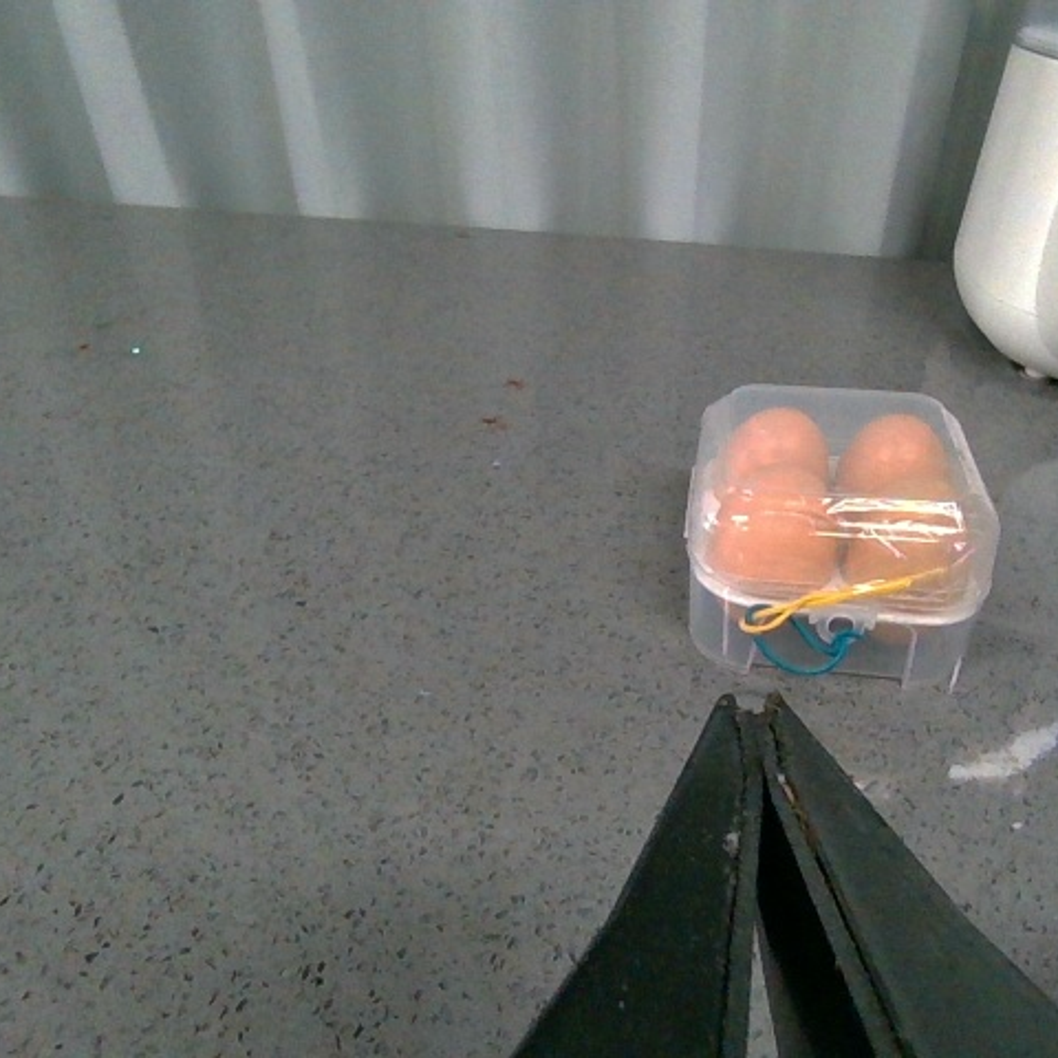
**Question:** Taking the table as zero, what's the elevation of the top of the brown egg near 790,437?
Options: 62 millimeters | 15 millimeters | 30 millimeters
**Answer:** 62 millimeters

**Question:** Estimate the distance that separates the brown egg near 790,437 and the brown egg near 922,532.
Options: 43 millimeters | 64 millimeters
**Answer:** 64 millimeters

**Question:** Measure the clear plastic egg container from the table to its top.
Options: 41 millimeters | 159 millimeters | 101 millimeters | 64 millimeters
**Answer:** 64 millimeters

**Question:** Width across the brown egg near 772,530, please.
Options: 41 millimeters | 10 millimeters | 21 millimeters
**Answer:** 41 millimeters

